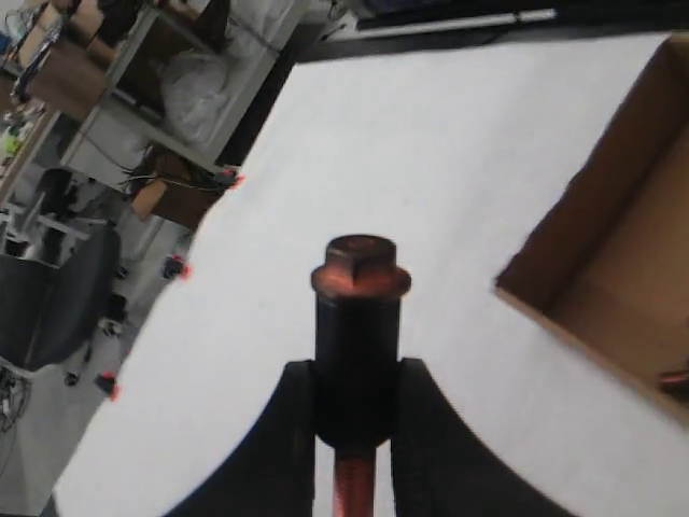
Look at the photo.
What distance is there between pixel column 10, row 480 and pixel column 52, row 79?
Options: 443 cm | 241 cm
-> 241 cm
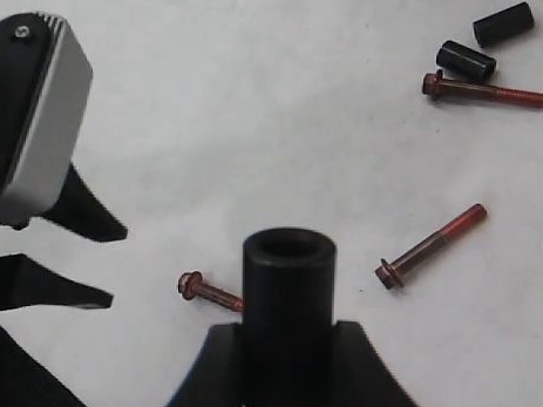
What distance is there between pixel column 365, row 374 and pixel column 86, row 127?
Options: 109 cm | 169 cm | 71 cm | 46 cm
-> 46 cm
